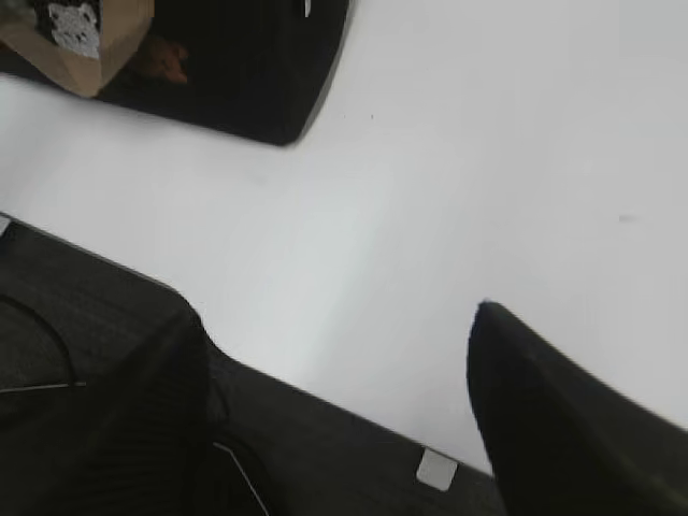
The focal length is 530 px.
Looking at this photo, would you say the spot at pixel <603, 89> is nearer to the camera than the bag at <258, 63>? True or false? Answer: False.
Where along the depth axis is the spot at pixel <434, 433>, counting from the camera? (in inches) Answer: 12
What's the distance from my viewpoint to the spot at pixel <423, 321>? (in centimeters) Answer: 32
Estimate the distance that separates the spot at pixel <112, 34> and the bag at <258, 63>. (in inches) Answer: 3
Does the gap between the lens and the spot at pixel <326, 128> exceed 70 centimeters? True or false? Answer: False.
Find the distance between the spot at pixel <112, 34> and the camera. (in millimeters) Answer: 273
